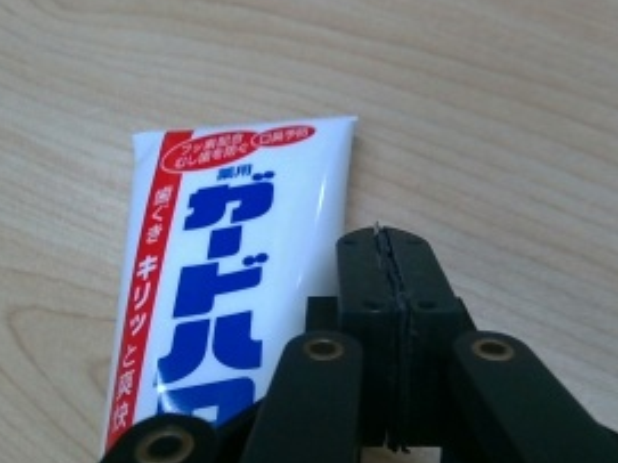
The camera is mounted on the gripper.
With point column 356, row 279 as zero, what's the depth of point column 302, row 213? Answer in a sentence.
Depth-wise, point column 302, row 213 exceeds point column 356, row 279 by 27 mm.
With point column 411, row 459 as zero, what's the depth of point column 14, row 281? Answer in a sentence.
Depth-wise, point column 14, row 281 exceeds point column 411, row 459 by 29 mm.
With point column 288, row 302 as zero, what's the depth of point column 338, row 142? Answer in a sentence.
Depth-wise, point column 338, row 142 exceeds point column 288, row 302 by 24 mm.
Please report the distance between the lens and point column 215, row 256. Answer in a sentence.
The scene depth at point column 215, row 256 is 107 mm.
